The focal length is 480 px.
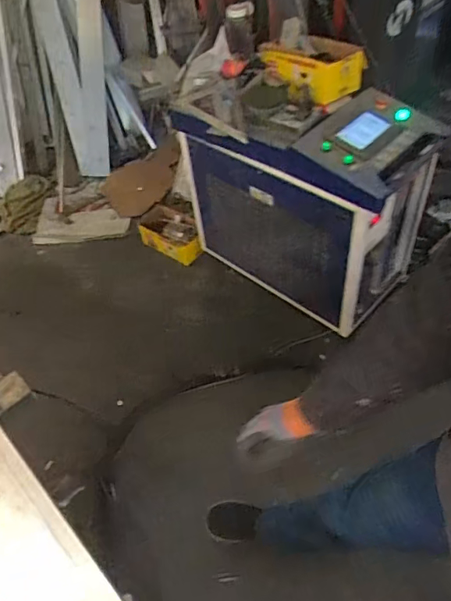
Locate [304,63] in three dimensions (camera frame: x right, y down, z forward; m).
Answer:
(0.241, -0.721, 1.458)

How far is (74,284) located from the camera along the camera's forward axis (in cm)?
219.3

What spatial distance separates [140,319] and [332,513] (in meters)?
1.203

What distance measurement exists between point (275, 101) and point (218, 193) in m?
0.362

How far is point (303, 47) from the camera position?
1514mm

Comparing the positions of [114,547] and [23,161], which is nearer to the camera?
[114,547]

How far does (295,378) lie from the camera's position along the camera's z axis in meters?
1.731

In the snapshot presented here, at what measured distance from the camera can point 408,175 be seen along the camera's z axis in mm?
1312

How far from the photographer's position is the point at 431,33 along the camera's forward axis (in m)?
2.275

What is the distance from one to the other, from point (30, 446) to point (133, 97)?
1604mm

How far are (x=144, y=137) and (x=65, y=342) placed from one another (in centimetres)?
124.7

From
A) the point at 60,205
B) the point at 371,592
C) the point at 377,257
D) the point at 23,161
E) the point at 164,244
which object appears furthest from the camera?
the point at 23,161

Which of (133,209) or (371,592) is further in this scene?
(133,209)

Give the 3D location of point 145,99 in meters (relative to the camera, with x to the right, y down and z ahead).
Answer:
(-0.383, -0.962, 2.294)

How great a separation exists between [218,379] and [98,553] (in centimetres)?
65.5

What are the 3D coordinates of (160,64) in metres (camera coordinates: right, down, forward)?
(-0.296, -1.071, 2.174)

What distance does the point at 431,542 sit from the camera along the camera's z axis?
74.1 cm

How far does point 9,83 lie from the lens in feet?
8.174

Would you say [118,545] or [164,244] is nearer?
[118,545]

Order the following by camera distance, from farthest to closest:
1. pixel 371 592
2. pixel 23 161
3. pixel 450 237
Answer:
pixel 23 161
pixel 450 237
pixel 371 592

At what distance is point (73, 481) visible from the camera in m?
1.492

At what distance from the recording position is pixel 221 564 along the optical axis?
4.443ft

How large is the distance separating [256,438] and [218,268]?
129.0 cm
